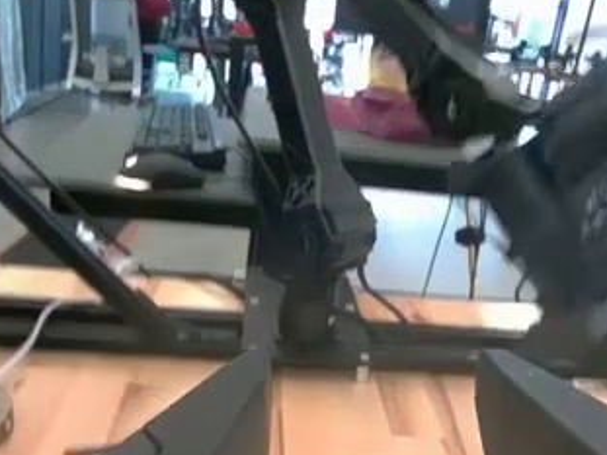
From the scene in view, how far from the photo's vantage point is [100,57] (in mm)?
4107

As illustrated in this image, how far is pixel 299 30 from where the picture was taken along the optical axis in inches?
22.96

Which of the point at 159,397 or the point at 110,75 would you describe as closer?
the point at 159,397

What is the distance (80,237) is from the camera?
1.876ft

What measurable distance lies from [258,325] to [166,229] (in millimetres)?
388

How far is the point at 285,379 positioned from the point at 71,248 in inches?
8.89

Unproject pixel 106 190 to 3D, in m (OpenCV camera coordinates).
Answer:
(-0.266, -0.049, 0.867)

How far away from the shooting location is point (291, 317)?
0.613 m

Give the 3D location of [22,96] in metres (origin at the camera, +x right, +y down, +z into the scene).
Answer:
(-1.932, -0.894, 4.457)

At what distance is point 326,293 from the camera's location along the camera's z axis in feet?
1.996

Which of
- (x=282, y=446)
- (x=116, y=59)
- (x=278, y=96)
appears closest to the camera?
(x=282, y=446)

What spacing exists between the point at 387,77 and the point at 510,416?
3.326 ft

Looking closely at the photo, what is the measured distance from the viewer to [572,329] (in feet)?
1.288

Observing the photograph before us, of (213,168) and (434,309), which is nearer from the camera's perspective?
(434,309)

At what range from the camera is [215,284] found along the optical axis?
747mm

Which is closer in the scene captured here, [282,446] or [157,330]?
[282,446]

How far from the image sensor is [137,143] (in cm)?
100.9

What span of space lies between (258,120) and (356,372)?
55.4 cm

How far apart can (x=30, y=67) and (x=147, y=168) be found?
13.338 ft

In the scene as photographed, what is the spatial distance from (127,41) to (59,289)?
146.93 inches

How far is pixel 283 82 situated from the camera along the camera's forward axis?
1.922 feet

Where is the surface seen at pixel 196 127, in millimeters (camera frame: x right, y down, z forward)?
(-187, -173, 1127)

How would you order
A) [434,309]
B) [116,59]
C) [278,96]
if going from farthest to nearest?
[116,59] → [434,309] → [278,96]
